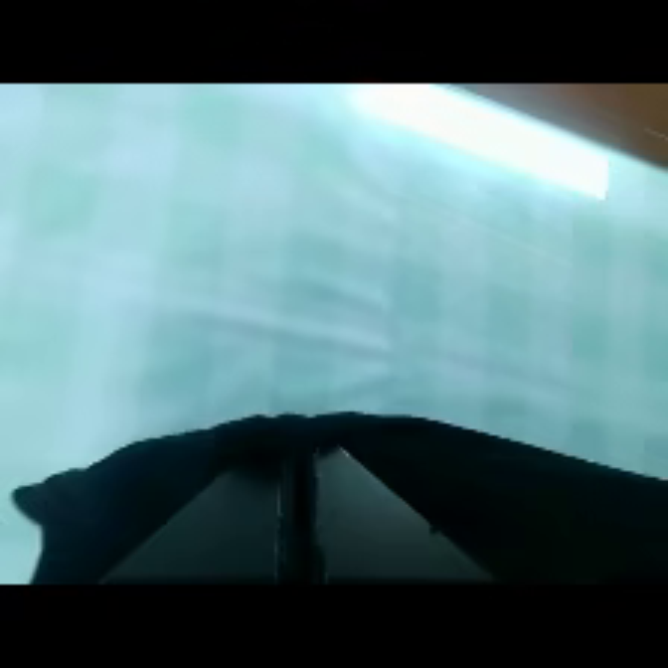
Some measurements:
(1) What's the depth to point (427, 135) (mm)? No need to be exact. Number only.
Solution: 493
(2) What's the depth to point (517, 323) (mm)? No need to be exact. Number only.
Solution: 500
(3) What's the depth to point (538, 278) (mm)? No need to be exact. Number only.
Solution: 514
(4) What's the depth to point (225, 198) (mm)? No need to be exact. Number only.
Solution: 430
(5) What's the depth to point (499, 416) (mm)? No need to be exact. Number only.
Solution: 480
